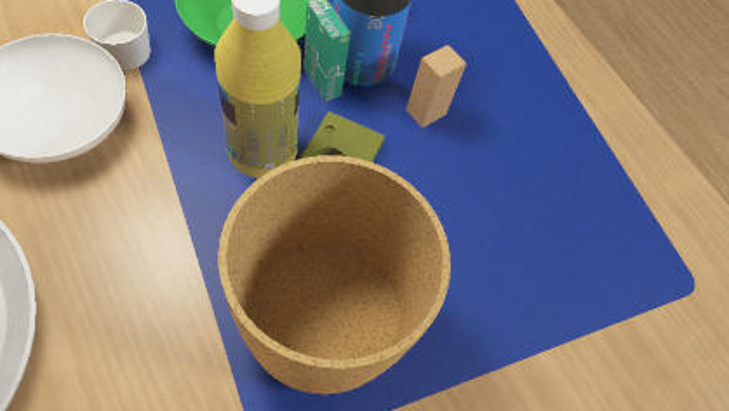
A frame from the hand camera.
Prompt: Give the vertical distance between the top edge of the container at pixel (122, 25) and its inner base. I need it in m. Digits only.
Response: 0.03

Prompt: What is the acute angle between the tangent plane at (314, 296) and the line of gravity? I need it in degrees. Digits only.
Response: 90

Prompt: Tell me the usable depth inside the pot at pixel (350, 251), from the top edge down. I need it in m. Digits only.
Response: 0.11

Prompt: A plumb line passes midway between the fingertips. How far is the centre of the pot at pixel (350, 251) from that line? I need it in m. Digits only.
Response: 0.13

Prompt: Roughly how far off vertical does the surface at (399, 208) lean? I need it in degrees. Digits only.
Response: 2

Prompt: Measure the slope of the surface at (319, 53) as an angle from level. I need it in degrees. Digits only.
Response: 90

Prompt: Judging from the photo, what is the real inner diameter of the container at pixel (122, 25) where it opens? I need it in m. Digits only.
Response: 0.05

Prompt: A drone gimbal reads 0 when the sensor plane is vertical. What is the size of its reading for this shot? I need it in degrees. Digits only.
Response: 60

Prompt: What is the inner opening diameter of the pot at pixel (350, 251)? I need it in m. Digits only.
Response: 0.13

